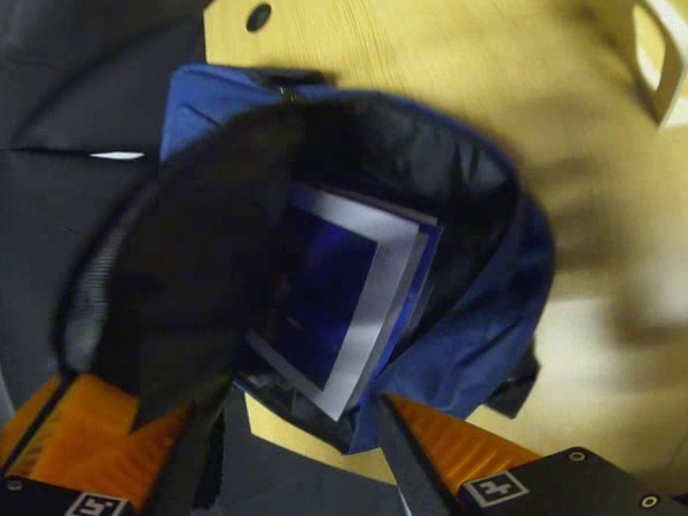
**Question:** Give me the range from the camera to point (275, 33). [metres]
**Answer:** 0.346 m or so.

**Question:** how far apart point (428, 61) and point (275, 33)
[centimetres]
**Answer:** They're about 20.2 cm apart.

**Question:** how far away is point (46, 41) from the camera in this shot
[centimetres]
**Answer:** Approximately 28.6 cm.

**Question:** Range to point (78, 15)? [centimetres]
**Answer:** The camera is 27.5 cm from point (78, 15).

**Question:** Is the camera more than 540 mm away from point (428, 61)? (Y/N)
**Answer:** N

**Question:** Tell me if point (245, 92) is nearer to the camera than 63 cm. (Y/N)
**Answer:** Y

